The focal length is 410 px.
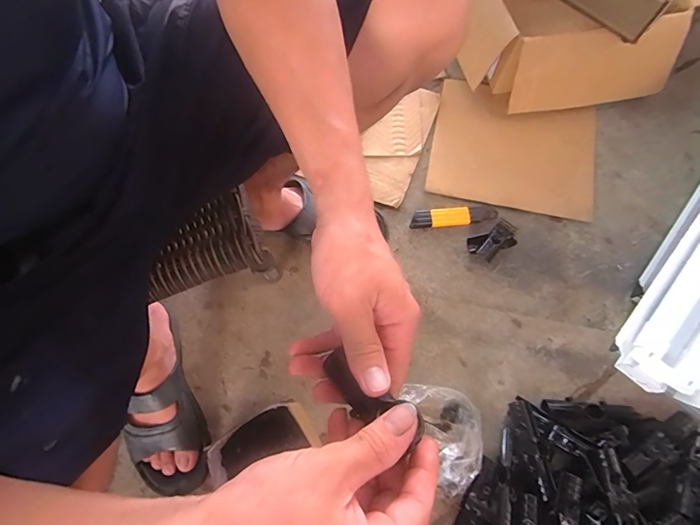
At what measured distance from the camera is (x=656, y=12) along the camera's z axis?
622 mm

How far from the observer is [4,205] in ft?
0.99

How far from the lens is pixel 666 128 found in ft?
2.57

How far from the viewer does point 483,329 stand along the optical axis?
2.227 feet

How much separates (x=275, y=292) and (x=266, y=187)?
188mm

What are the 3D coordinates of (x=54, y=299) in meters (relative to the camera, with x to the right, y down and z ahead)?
(-0.257, 0.032, 0.353)

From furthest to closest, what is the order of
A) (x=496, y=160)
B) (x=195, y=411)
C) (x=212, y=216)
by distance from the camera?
(x=496, y=160) > (x=195, y=411) > (x=212, y=216)

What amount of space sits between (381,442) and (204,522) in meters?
0.10

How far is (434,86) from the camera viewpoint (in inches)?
32.62

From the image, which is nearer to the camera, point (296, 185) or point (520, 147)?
point (296, 185)

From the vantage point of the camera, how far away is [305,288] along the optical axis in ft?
2.27

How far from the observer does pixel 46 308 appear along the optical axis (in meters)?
0.35

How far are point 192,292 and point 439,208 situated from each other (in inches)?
17.91

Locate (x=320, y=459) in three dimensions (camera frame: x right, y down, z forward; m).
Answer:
(-0.016, 0.108, 0.222)

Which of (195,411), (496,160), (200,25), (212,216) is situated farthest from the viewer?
(496,160)

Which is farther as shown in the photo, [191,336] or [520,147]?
[520,147]

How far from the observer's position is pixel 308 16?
0.976 feet

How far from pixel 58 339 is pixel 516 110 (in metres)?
0.80

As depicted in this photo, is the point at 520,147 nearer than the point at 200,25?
No

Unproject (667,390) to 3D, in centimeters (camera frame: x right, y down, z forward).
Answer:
(37.7, 15.1, 48.0)

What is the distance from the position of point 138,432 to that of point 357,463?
0.48 m

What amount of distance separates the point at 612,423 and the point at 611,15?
2.140 feet

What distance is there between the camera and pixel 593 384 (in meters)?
0.66
